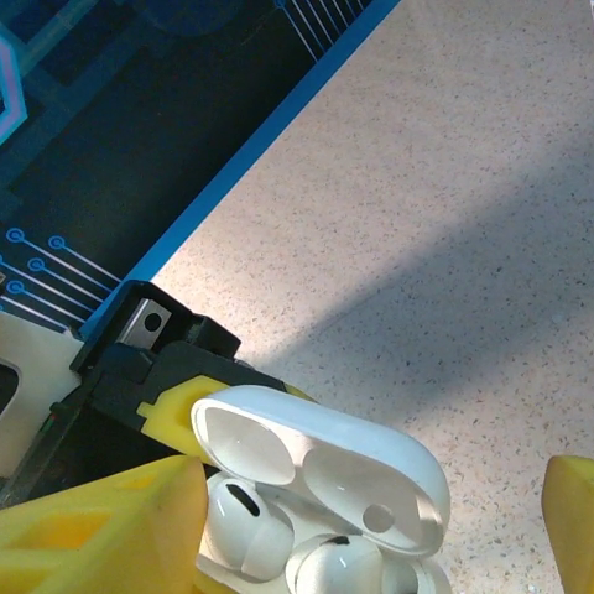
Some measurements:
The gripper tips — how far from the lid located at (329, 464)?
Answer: That's about 1.1 centimeters.
